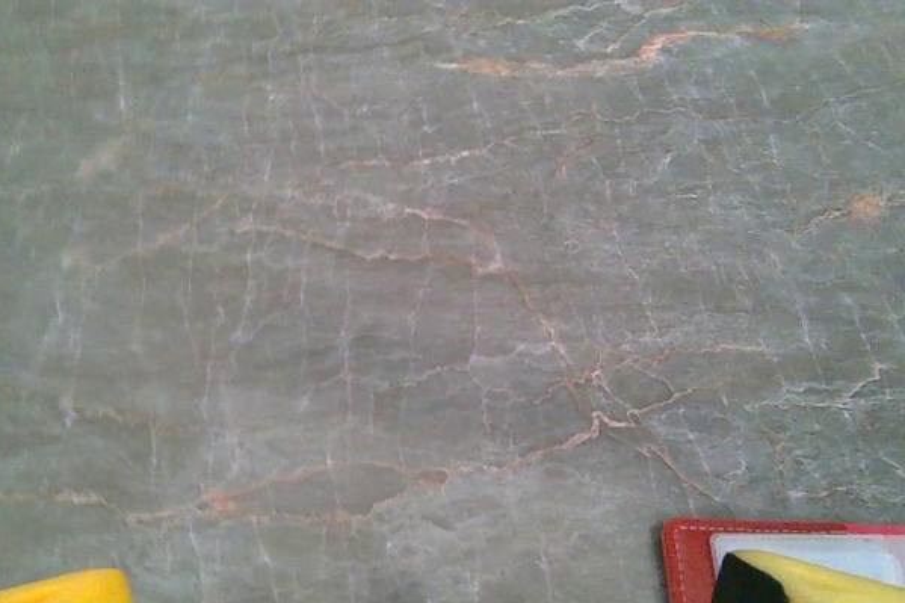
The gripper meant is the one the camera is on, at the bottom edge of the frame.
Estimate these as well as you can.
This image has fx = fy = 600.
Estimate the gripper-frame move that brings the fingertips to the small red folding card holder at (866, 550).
right: 13.5 centimetres, down: 5.7 centimetres and forward: 6.9 centimetres
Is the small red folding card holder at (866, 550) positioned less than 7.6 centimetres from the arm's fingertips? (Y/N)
N
